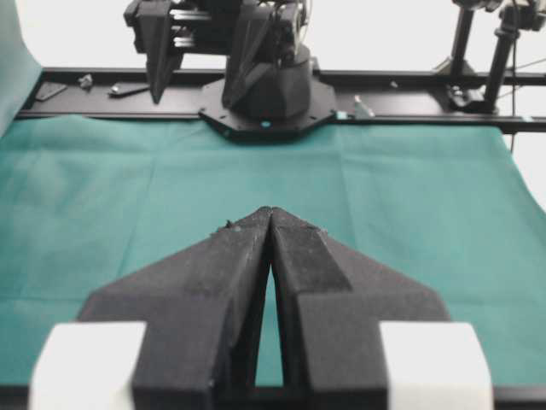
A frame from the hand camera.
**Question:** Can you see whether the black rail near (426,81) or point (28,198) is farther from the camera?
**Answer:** the black rail near (426,81)

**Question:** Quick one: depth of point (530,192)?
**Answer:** roughly 61.8 centimeters

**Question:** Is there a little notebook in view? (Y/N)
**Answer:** N

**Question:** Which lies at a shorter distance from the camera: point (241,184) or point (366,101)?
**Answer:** point (241,184)

